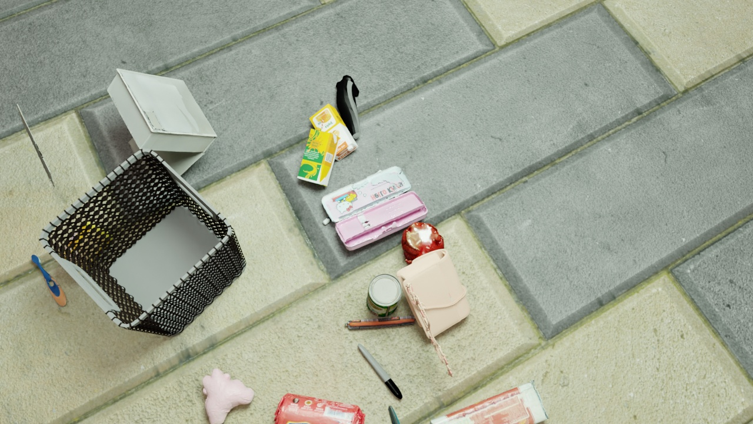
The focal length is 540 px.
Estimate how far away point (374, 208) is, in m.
1.173
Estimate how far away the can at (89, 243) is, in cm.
113.4
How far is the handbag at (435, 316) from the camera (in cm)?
104.7
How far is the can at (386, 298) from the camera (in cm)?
109.7
